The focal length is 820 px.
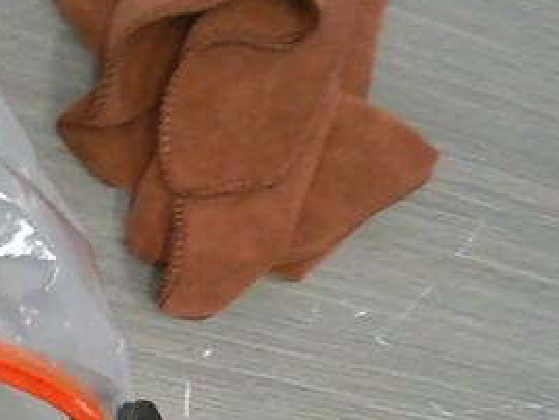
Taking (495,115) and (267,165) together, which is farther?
(495,115)

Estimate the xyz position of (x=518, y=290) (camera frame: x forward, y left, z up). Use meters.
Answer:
(0.478, -0.129, -0.046)

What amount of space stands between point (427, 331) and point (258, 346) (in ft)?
0.318

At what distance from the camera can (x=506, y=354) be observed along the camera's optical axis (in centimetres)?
46.4

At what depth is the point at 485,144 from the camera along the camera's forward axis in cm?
49.1

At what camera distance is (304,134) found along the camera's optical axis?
38.8 centimetres

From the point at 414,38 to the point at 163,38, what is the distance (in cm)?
17.7

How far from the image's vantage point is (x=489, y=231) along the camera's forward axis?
0.478 m

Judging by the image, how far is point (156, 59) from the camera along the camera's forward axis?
1.203 feet

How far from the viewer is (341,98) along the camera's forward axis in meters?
0.412

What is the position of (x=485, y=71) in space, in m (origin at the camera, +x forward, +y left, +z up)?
(0.504, -0.113, 0.076)

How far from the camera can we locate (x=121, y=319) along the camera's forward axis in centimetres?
37.7

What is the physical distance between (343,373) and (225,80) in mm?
159

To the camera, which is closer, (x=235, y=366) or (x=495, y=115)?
(x=235, y=366)

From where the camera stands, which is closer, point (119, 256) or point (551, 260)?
point (119, 256)

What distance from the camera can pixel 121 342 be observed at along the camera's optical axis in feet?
1.224

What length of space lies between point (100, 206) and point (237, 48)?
96mm

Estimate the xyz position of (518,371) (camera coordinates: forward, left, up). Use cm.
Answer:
(46.5, -12.8, -8.9)

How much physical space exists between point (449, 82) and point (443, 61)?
0.012 meters

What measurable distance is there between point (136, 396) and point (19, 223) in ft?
0.316

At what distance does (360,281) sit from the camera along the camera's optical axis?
1.432 feet
